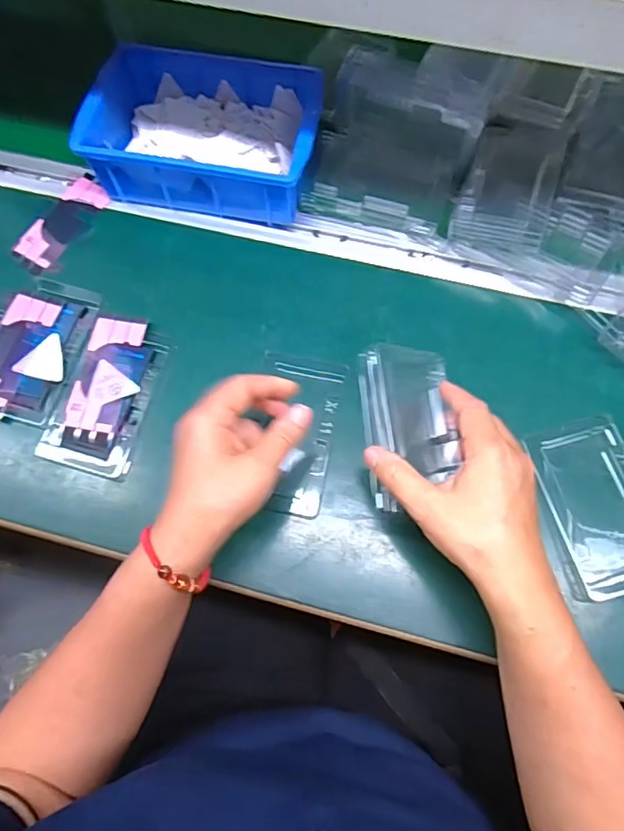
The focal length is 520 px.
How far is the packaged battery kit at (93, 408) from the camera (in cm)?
43.0
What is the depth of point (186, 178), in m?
0.453
